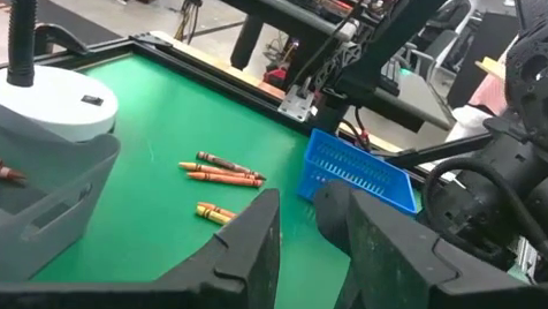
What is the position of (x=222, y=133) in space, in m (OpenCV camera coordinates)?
(-0.073, -0.031, 0.535)

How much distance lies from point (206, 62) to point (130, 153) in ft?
1.172

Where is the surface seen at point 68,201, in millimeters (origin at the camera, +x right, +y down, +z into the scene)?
(-135, 30, 248)

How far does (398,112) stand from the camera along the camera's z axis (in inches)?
36.39

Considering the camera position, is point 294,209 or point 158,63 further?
point 158,63

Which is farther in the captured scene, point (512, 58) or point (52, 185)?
point (52, 185)

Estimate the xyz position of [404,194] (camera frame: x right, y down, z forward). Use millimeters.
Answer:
(167, 50, 474)

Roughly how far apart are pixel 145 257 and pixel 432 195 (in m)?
0.228

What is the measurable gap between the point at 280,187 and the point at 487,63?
10.472 feet

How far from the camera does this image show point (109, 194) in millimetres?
350

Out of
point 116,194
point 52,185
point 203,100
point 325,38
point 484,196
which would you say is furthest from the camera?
point 325,38

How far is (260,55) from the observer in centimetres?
339.8

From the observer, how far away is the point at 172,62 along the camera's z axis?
0.652m

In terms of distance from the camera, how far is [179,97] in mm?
576

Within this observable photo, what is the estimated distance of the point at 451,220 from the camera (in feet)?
0.800

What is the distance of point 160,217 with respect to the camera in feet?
1.155

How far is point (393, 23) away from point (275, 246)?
486mm

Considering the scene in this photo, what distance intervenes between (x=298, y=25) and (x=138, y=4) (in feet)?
11.334

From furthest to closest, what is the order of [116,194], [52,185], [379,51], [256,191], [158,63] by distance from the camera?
1. [158,63]
2. [379,51]
3. [256,191]
4. [116,194]
5. [52,185]

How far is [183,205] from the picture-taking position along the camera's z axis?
0.378 m

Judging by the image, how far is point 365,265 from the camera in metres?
0.090

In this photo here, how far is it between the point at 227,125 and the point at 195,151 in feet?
0.351

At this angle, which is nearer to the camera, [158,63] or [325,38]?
[158,63]
